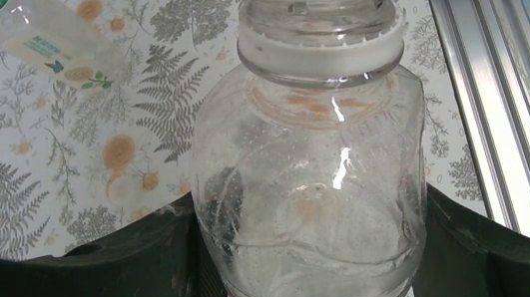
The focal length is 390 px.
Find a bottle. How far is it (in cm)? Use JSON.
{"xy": [43, 33], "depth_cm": 36.4}
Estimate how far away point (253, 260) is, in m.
0.08
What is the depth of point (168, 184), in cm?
41.6
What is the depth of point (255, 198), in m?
0.08
